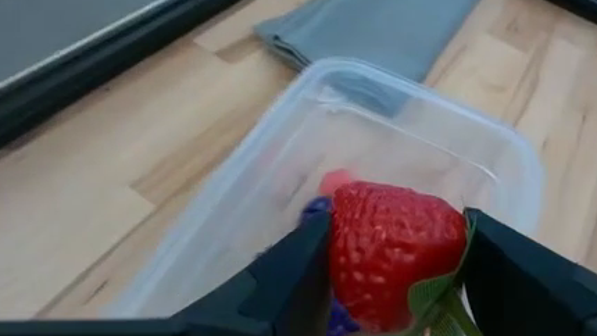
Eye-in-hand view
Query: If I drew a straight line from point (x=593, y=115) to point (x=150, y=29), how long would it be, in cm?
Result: 35.4 cm
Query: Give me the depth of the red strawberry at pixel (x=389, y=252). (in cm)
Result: 8.5 cm
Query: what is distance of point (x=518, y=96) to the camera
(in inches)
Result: 13.8 in
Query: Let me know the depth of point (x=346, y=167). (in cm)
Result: 29.2 cm
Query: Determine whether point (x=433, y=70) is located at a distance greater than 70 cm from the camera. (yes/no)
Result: no
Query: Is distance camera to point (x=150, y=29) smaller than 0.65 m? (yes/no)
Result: yes
